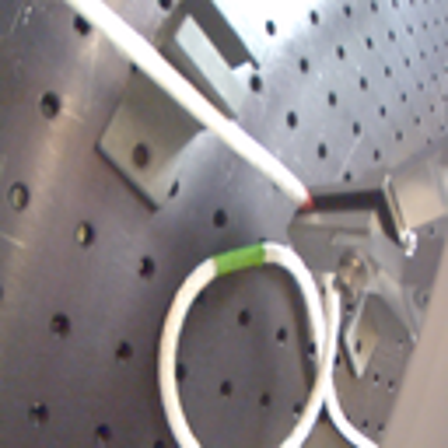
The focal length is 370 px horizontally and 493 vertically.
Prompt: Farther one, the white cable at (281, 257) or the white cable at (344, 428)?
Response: The white cable at (344, 428) is further.

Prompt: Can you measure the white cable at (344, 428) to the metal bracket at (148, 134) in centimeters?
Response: Straight line: 16.1 centimeters.

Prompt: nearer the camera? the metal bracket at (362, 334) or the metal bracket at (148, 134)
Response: The metal bracket at (148, 134) is the nearer one.

